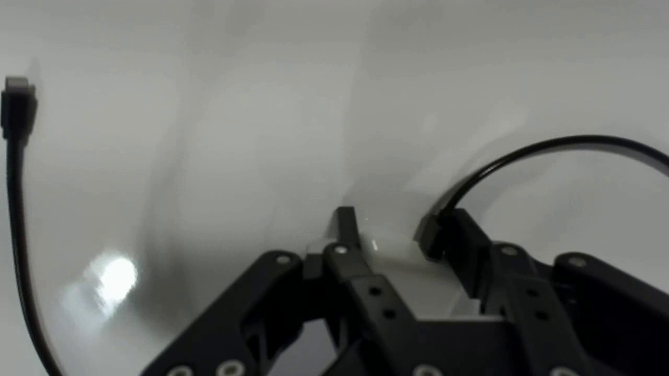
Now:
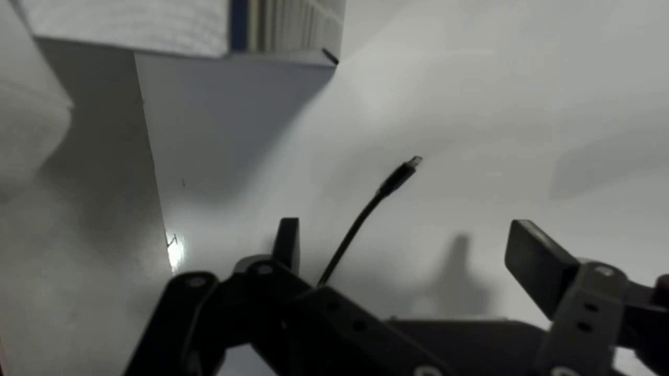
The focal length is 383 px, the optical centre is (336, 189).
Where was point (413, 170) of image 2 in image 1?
[33, 102]
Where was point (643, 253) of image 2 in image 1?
[353, 113]
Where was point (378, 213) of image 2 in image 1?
[34, 169]
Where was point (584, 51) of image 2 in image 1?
out of view
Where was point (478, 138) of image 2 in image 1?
[96, 31]
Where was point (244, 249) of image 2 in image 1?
out of view
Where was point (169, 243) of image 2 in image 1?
out of view
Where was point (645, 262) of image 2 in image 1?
[359, 122]
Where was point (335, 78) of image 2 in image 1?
out of view
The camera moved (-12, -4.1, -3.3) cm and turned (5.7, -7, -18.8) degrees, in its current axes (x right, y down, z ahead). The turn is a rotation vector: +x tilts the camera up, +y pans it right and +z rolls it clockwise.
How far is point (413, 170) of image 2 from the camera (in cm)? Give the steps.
Same point in image 1: (33, 102)
Lens distortion: small
With the camera's turn undone = (33, 102) rotated by (-5.7, 7, 18.8) degrees = (141, 70)
Shift in x = 141 - 413 = -272 px
Pixels from centre = 141 - 336 = -195 px
Depth = (focal length × move right - pixels from centre × move ahead) / shift = (383 × (-12) - (-195) × (-3.3)) / (-272) = (-4596 - 643.5) / (-272) = -5239.5 / (-272) = 19.3 cm
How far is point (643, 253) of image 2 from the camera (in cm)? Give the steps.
Same point in image 1: (353, 113)
Lens distortion: small
With the camera's turn undone = (353, 113) rotated by (-5.7, 7, 18.8) degrees = (417, 168)
Shift in x = 417 - 643 = -226 px
Pixels from centre = 417 - 336 = 81 px
Depth = (focal length × move right - pixels from centre × move ahead) / shift = (383 × (-12) - 81 × (-3.3)) / (-226) = (-4596 - (-267.3)) / (-226) = -4328.7 / (-226) = 19.2 cm
